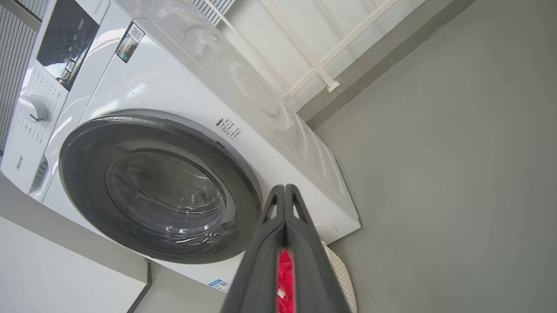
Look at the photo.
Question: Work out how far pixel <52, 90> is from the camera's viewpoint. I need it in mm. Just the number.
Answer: 450

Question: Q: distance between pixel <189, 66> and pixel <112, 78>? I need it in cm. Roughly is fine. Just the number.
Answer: 16

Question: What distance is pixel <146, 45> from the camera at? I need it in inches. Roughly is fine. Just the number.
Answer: 15

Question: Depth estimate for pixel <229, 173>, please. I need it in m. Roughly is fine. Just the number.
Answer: 0.50

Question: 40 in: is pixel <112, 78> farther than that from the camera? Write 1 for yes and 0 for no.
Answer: 0

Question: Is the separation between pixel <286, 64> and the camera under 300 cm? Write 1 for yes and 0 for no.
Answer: 1

